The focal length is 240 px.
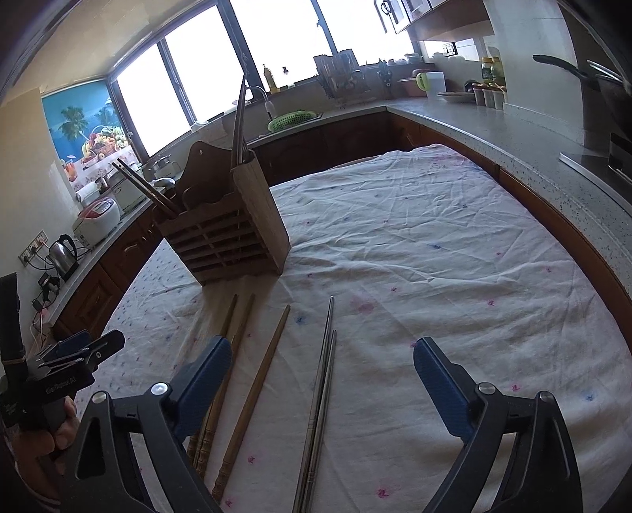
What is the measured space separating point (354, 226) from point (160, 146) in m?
2.413

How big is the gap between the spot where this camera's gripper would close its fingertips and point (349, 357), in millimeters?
71

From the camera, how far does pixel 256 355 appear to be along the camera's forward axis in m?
0.216

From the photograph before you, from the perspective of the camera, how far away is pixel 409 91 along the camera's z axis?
1143 mm

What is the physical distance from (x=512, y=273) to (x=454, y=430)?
0.194 m

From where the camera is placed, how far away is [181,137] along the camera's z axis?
1.678 meters

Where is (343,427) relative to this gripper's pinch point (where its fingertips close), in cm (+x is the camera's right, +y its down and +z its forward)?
(1.4, 7.4, 1.6)

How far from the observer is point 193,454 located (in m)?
0.146

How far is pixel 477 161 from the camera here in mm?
374

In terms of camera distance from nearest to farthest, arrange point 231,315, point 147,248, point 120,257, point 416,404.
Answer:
point 416,404 < point 231,315 < point 120,257 < point 147,248

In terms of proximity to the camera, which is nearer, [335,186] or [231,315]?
[231,315]

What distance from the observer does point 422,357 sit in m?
0.096

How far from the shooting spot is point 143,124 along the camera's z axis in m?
1.549

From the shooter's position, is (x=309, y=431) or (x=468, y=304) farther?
(x=468, y=304)

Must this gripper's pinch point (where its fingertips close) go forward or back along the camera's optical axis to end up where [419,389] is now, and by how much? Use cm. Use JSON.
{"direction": "forward", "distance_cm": 2.0}

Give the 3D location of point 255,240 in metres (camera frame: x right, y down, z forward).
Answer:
(-0.075, -0.034, 0.269)

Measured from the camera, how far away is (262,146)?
3.793ft

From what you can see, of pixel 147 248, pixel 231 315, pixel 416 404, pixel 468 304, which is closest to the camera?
pixel 416 404

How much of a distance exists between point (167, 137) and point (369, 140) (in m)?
1.869

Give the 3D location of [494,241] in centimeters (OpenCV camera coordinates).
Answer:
(19.7, -3.3, 22.3)

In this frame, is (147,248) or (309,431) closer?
(309,431)

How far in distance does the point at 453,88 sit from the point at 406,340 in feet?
5.525

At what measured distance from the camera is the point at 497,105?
0.550 metres

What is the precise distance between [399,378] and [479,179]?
1.153 ft

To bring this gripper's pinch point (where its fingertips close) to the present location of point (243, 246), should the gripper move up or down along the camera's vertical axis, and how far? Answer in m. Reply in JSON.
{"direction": "up", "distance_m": 0.065}

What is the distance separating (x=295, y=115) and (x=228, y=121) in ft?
2.330

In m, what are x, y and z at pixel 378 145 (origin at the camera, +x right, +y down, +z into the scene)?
(0.303, -0.657, 1.137)
